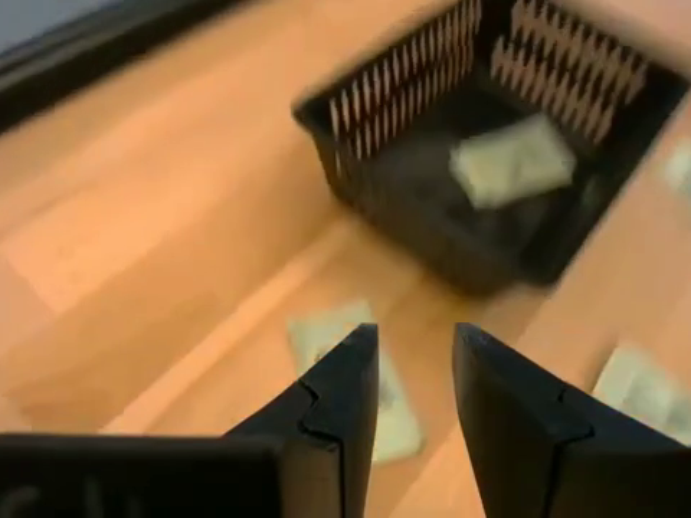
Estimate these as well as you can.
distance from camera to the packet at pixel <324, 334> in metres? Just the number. 0.188
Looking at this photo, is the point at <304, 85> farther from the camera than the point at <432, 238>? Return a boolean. true
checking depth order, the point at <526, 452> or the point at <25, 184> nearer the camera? point at <526, 452>
